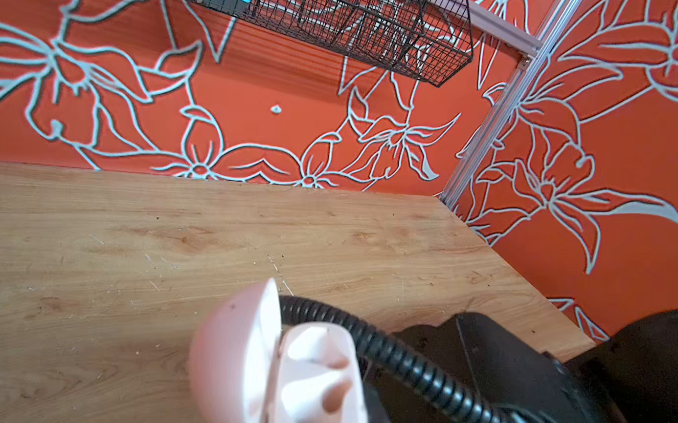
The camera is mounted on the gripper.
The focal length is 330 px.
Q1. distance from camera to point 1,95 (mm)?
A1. 385 millimeters.

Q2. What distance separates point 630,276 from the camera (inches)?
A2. 27.1 inches.

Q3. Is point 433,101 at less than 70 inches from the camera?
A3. Yes.

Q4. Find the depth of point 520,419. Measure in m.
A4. 0.107 meters.

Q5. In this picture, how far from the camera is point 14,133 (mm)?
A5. 410 millimeters.

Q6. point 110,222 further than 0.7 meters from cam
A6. No.

